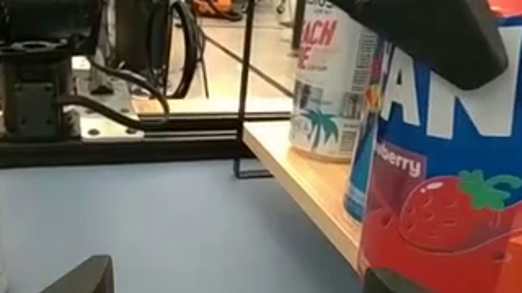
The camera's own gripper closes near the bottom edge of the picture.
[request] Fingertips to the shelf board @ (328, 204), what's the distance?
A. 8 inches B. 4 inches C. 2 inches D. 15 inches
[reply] A
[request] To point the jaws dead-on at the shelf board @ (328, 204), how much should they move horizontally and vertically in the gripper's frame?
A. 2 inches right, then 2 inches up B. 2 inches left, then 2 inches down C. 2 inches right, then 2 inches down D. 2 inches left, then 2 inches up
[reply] C
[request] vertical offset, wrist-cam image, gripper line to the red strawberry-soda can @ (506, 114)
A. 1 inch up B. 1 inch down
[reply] A
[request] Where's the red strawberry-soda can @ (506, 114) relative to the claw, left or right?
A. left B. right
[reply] B
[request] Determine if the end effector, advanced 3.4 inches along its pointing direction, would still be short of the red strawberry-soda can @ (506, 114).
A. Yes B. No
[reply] B
